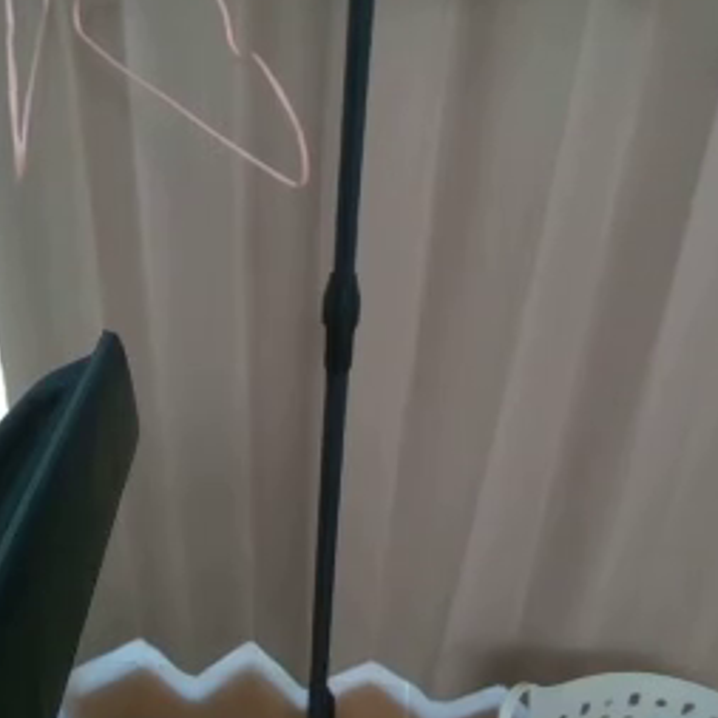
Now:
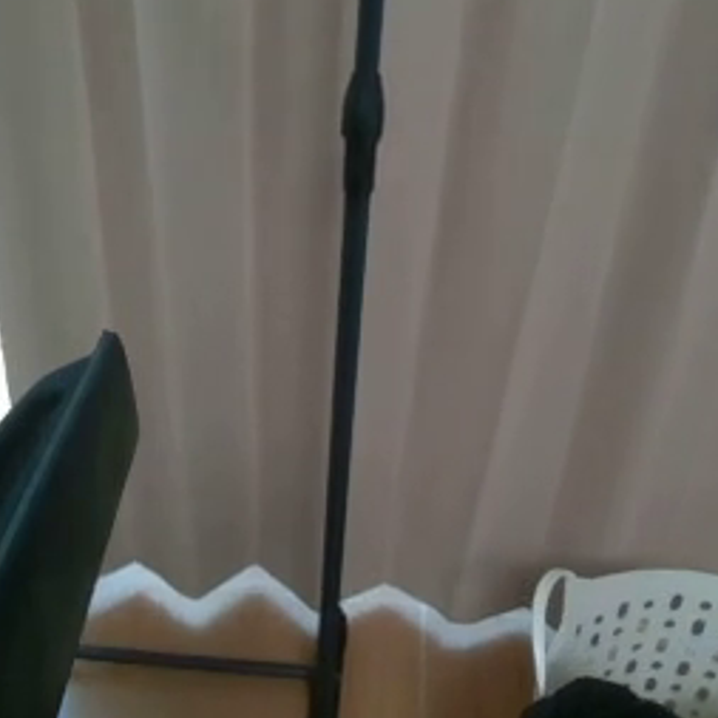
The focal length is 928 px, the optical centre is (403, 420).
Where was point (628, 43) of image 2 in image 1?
[594, 213]
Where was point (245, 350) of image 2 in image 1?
[232, 468]
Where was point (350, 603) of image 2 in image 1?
[337, 680]
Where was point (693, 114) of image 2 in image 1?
[658, 274]
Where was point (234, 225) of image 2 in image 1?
[218, 367]
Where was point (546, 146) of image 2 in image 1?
[516, 301]
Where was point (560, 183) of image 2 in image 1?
[530, 333]
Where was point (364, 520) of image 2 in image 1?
[349, 608]
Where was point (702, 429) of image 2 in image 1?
[666, 537]
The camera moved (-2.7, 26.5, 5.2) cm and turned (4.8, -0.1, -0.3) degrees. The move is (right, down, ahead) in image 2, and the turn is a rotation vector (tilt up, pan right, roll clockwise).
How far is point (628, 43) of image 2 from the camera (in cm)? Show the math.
In image 1: (594, 213)
Lens distortion: small
With the camera's turn undone = (594, 213) rotated by (-4.8, 0.1, 0.3) degrees = (594, 294)
Parallax in y = 294 − 43 = 251 px
Pixels from centre = 294 − 420 = -126 px
Depth = (focal length × move down − pixels from centre × move ahead) ÷ parallax = (928 × 26.5 − (-126) × 5.2) ÷ 251 = (24592 − (-655.2)) ÷ 251 = 25247.2 ÷ 251 = 100.6 cm
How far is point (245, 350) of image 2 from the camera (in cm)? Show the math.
In image 1: (232, 468)
Lens distortion: small
With the camera's turn undone = (232, 468) rotated by (-4.8, 0.1, 0.3) degrees = (232, 546)
Parallax in y = 546 − 350 = 196 px
Pixels from centre = 546 − 420 = 126 px
Depth = (focal length × move down − pixels from centre × move ahead) ÷ parallax = (928 × 26.5 − 126 × 5.2) ÷ 196 = (24592 − 655.2) ÷ 196 = 23936.8 ÷ 196 = 122.1 cm
